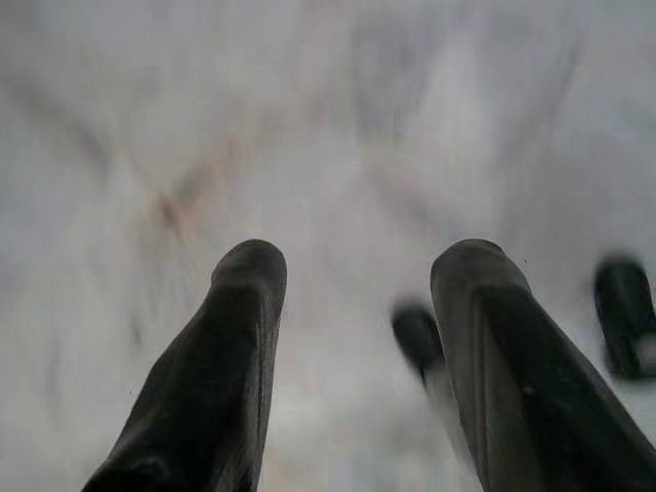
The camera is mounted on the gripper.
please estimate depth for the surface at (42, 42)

32.3 inches

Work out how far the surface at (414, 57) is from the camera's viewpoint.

25.5 inches

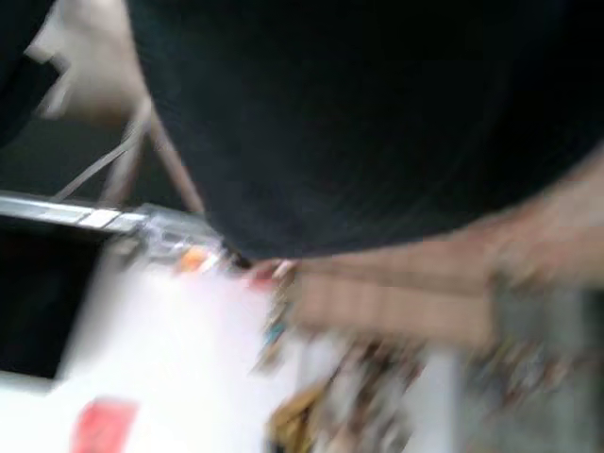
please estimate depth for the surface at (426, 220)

2.5 inches

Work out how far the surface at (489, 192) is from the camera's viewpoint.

2.5 inches

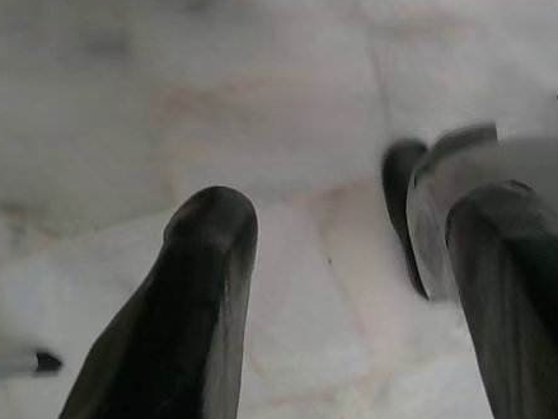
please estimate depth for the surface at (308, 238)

24.0 inches

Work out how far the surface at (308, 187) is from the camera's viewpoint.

23.5 inches

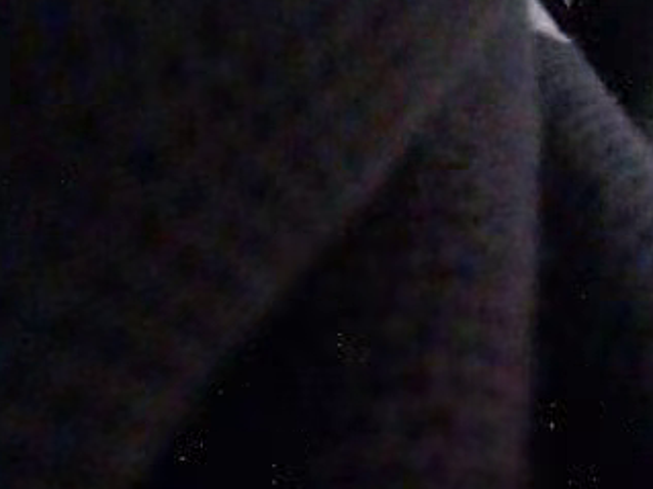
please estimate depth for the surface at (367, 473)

2.1 inches

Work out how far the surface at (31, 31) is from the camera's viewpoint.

2.1 inches

